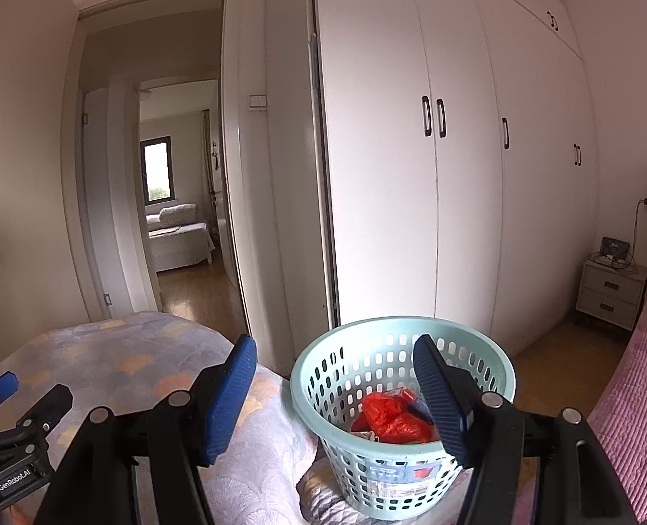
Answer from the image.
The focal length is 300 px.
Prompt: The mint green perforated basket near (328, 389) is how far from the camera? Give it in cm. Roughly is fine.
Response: It's about 40cm away.

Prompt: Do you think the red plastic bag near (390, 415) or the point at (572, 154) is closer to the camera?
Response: The red plastic bag near (390, 415), I think.

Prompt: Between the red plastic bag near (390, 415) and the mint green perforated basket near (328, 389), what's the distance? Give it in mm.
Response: That's roughly 96mm.

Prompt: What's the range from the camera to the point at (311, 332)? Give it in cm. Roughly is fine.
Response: Maybe 104cm.

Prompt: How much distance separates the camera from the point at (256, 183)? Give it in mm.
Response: Close to 1181mm.

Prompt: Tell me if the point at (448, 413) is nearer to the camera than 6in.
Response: yes

